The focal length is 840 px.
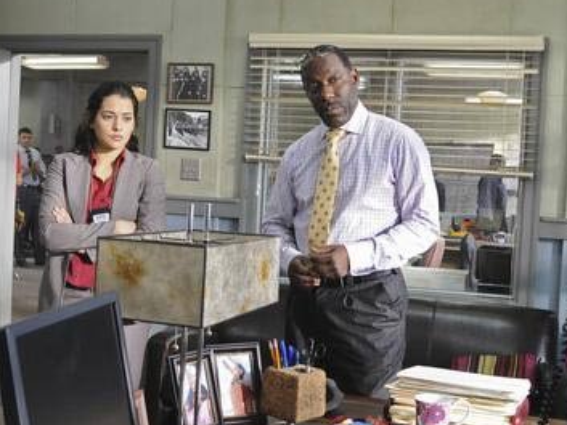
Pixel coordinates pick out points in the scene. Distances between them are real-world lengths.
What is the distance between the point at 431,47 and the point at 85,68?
6.80 m

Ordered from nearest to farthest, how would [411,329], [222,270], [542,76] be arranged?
[222,270]
[411,329]
[542,76]

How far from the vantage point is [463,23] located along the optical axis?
16.5 ft

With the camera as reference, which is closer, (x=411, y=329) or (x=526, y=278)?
(x=411, y=329)

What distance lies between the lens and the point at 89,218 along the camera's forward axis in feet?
10.6

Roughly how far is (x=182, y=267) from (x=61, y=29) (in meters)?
4.64

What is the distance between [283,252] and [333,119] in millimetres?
460

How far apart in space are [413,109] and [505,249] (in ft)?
3.28

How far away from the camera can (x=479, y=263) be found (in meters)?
5.06

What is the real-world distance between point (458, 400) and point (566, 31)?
3425 mm

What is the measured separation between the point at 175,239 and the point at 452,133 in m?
3.70

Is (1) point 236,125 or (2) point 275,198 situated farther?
(1) point 236,125

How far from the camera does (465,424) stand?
6.59 ft

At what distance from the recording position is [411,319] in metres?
4.16

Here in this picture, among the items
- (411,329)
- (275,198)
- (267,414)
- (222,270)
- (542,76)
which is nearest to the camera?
(222,270)

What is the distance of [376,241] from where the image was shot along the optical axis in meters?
2.54

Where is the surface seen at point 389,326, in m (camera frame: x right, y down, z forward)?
(0.32, 0.34, 2.54)

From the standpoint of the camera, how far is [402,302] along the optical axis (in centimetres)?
263

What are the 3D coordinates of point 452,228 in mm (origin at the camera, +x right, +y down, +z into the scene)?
(1024, 97, 5102)

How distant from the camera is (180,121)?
546 centimetres

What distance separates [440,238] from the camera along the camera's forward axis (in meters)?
5.03

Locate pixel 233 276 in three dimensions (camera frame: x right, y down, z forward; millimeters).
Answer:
(-94, 121, 1595)

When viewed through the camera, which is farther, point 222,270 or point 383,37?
point 383,37
